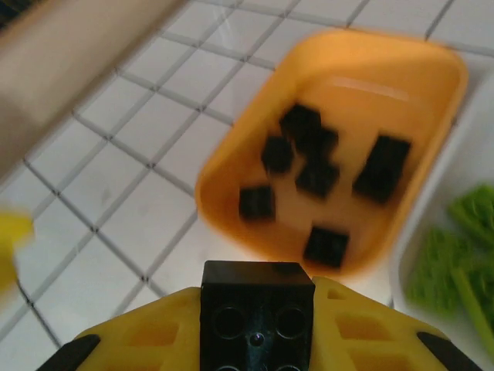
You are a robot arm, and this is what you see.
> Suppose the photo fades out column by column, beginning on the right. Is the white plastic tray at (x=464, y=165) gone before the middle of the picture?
yes
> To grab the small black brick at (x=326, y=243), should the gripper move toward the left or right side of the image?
right
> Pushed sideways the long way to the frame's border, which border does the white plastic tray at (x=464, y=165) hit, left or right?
left
